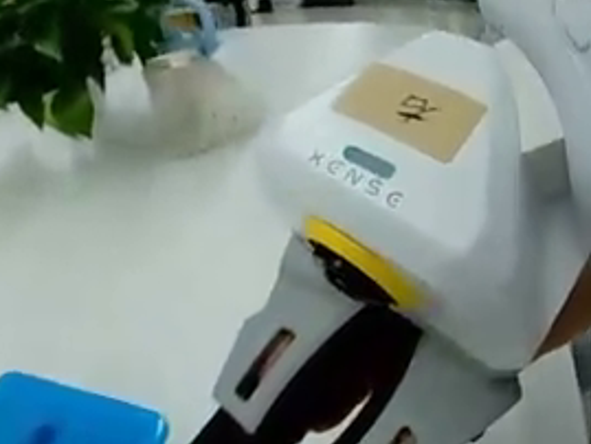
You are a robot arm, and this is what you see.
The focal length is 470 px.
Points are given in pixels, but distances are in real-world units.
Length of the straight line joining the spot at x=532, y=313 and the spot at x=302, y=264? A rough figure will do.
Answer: 3 inches
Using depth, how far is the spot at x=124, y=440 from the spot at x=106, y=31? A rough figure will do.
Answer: 19 inches
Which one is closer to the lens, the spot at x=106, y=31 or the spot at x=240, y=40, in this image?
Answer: The spot at x=106, y=31
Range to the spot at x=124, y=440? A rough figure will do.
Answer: 9 inches
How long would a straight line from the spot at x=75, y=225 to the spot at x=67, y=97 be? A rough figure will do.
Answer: 7 inches
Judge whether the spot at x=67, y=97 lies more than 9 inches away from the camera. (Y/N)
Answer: Y
